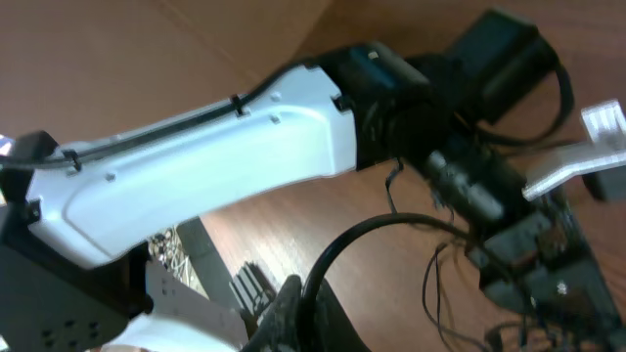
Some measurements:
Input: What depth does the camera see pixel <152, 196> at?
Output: 17.6 cm
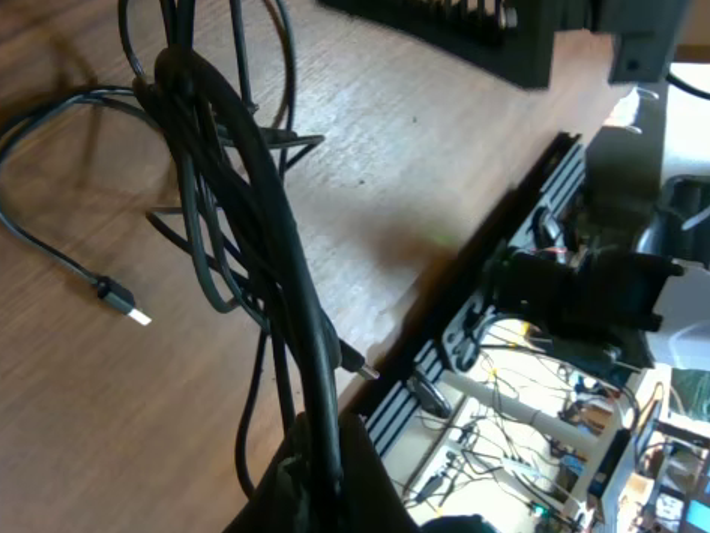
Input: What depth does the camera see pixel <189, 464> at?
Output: 30.1 cm
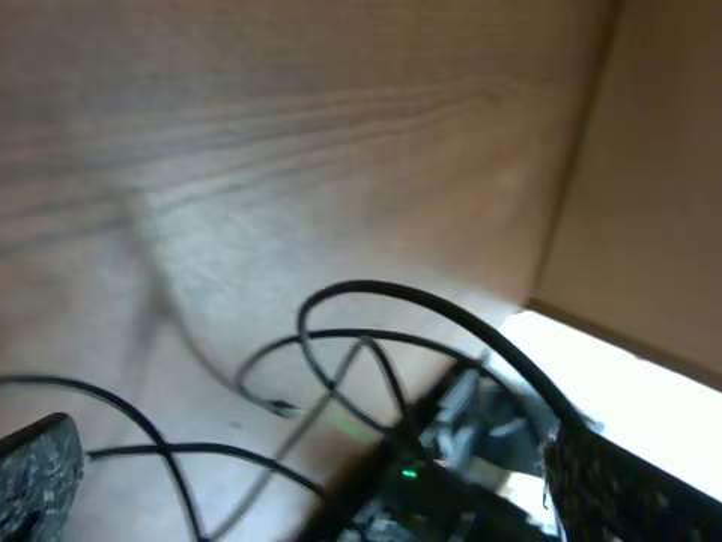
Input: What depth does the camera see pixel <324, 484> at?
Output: 40.7 cm
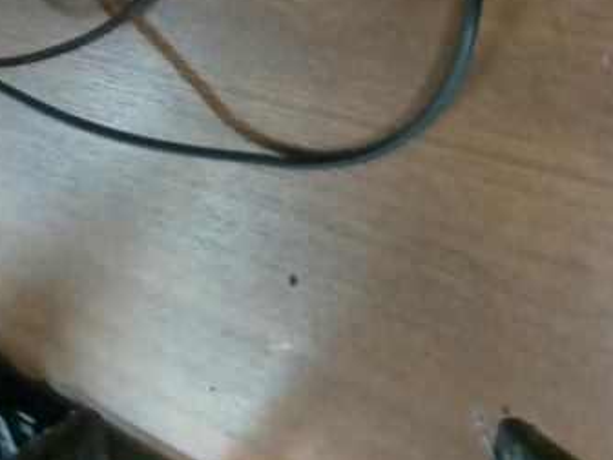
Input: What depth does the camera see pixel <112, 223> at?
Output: 26.9 cm
